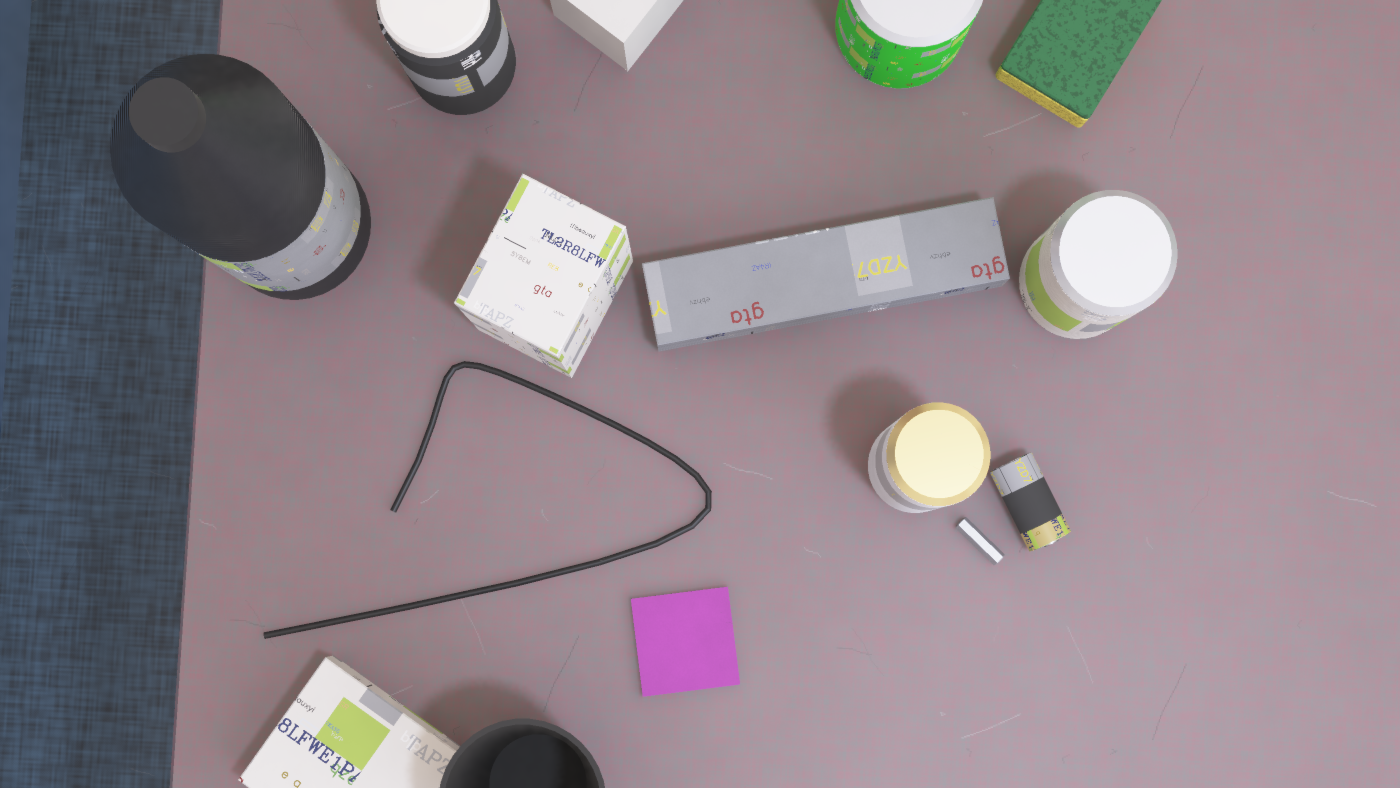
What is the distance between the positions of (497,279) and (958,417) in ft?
0.807

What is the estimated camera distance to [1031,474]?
1.235 m

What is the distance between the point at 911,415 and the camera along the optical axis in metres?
1.129

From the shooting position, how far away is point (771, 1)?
1.281 metres

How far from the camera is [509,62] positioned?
124.1 cm

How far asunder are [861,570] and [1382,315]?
332 mm

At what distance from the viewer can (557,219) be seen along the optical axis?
114.1 centimetres

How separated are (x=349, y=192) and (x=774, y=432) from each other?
10.77 inches

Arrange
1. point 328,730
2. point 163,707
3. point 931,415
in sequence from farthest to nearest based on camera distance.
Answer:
point 163,707, point 328,730, point 931,415

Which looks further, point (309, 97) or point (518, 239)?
point (309, 97)

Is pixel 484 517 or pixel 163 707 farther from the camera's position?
pixel 163 707

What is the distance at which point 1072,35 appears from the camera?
124.9cm

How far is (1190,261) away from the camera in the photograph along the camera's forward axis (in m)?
1.269

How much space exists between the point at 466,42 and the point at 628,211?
0.177 meters

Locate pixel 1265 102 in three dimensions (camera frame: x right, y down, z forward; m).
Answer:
(0.325, -0.168, 1.277)

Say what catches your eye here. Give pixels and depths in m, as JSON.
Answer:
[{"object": "can", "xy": [929, 458], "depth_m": 1.126}]

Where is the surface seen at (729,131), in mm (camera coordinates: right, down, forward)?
(17, -151, 1275)

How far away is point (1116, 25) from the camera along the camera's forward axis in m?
1.249
